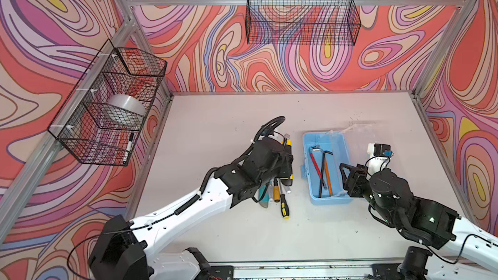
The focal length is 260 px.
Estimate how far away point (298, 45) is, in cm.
109.8
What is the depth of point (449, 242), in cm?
47.9
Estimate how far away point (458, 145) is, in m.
1.00
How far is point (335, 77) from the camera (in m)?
1.23
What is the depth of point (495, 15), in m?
0.83
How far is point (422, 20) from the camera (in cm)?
101.8
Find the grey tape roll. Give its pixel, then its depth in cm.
(126, 111), 70.9 cm
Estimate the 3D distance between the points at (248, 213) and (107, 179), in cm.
47.0
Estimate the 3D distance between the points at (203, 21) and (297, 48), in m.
0.39
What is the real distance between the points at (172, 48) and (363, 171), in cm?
90.4
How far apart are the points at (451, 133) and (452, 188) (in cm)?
22.5
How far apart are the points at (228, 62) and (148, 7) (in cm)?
35.8
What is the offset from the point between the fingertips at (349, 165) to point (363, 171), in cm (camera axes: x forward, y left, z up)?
-9.1, -1.3, 0.0
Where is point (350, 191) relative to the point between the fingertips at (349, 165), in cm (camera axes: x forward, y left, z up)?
-9.6, 2.1, -4.7
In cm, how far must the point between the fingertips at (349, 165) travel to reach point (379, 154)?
13.3
